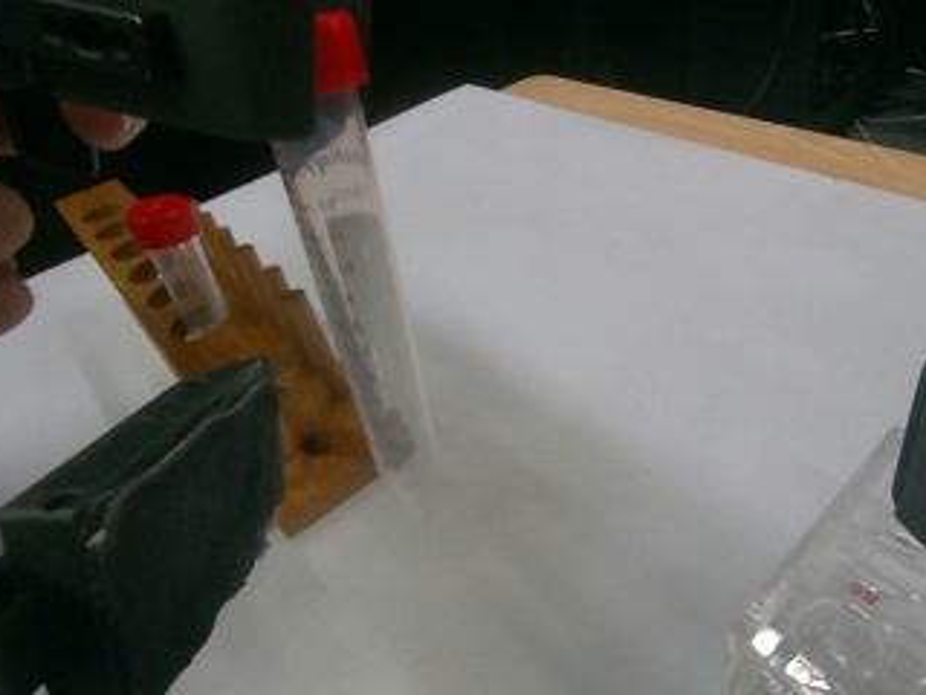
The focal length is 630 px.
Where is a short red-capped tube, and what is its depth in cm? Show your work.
Position in the image: (177, 267)
Endpoints: (153, 198), (216, 324)
Size in pixels = √((216 − 153)² + (324 − 198)²) = 141 px
Physical size ≈ 4.9 cm
Depth = focal length × physical size ÷ size in pixels = 630 × 4.9 ÷ 141 = 21.9 cm
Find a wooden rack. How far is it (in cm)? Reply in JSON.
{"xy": [253, 340], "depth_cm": 22.9}
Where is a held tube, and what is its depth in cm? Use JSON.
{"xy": [351, 273], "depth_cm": 12.4}
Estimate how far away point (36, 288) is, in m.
0.46
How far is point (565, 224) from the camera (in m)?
0.42
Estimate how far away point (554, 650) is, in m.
0.21
